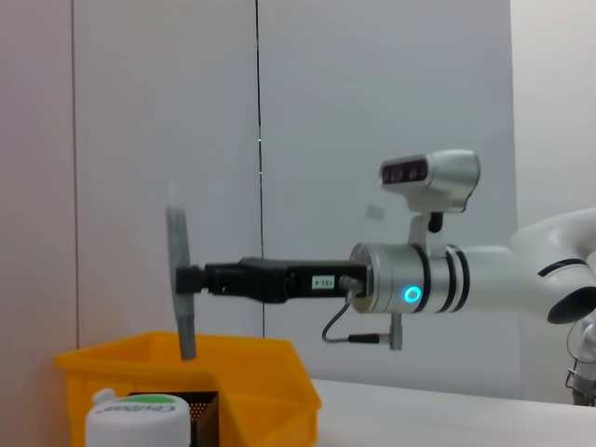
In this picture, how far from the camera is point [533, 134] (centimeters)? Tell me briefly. Point [533, 134] appears at a camera distance of 232.4 cm.
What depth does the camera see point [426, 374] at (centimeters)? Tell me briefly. The range from the camera to point [426, 374] is 85.9 cm.
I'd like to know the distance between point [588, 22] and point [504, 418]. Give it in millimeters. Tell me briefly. The direct distance between point [588, 22] and point [504, 418] works out to 2084 mm.
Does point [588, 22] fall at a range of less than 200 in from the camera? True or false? true
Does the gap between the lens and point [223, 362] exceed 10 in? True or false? true
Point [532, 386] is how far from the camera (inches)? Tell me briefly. Point [532, 386] has a depth from the camera of 90.4 in.
